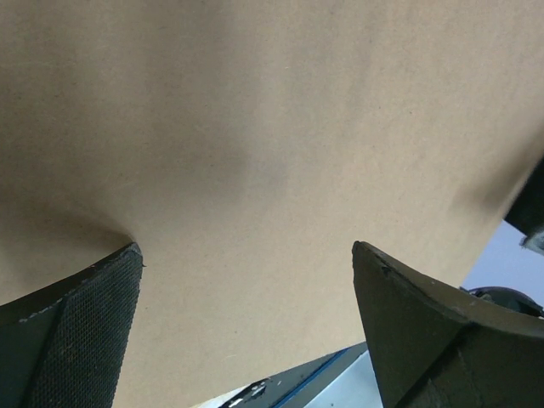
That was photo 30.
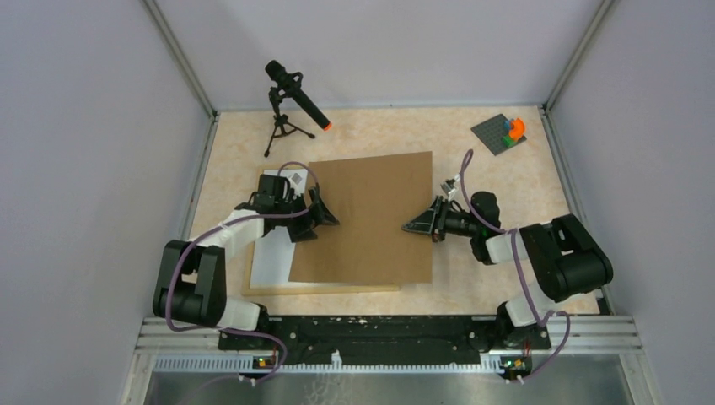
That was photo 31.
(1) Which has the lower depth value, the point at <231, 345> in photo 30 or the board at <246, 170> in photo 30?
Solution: The board at <246, 170> in photo 30, it seems.
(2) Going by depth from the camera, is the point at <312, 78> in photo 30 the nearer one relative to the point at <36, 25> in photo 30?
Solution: no
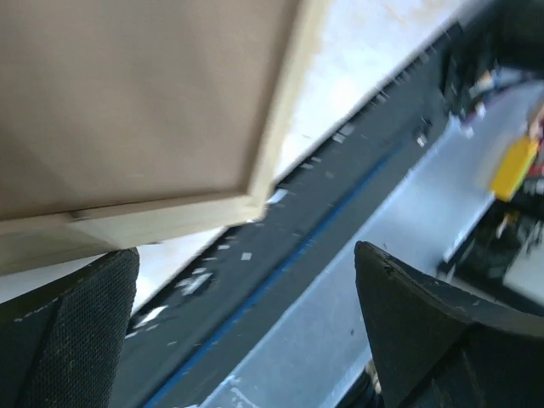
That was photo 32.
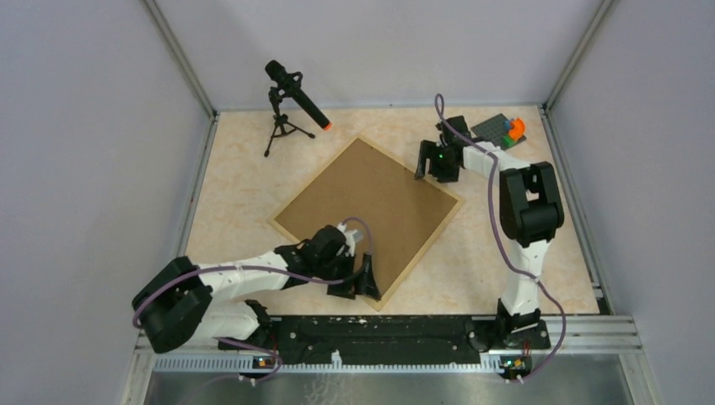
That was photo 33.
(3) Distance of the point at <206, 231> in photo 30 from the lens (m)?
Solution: It's about 0.173 m away.
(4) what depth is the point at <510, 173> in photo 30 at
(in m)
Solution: 0.302 m or so.
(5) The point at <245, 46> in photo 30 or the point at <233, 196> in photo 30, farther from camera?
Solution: The point at <233, 196> in photo 30 is deeper.
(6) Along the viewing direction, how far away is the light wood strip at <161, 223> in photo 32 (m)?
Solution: It's about 0.156 m away.
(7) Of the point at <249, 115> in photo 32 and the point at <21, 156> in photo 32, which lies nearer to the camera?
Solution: the point at <21, 156> in photo 32
